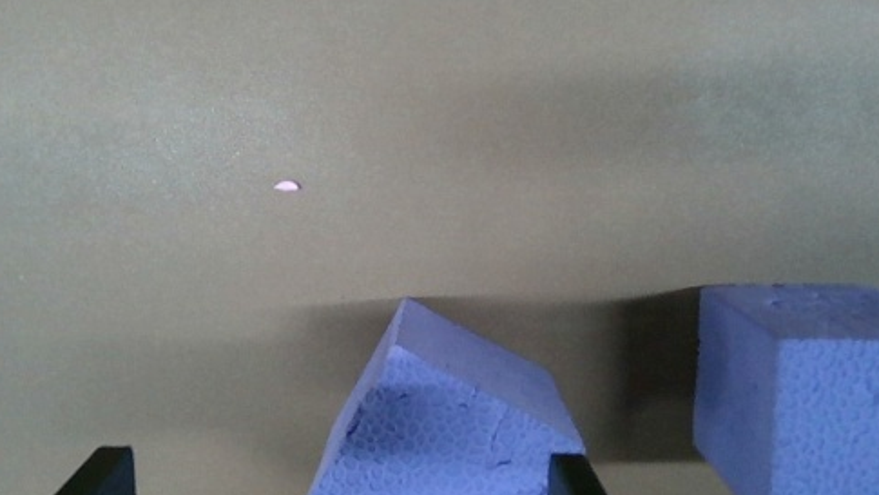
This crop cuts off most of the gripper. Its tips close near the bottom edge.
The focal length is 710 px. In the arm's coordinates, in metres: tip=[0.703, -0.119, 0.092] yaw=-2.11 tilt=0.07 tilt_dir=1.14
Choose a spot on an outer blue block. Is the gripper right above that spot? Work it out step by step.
Outer blue block: pixel (450, 425)
Where the gripper would land: (358, 431)
Error right in the picture ≈ 0.025 m
Error up in the picture ≈ 0.002 m
Picture right, in the arm's axes = (cos(yaw), sin(yaw)) = (cos(-2.11), sin(-2.11)) = (-0.513, -0.858)
Picture up, in the arm's axes = (-sin(yaw), cos(yaw)) = (0.858, -0.513)
Move = error right × picture right + error up × picture up = 0.025 × (-0.513, -0.858) + 0.002 × (0.858, -0.513) = (-0.011, -0.022) m
New position = tip + move = (0.703, -0.119) + (-0.011, -0.022) = (0.692, -0.141) m
Length of the move = √((-0.011)² + (-0.022)²) = 0.025 m
Lined up (within 0.02 m)? 0.025 ≥ 0.02, so no
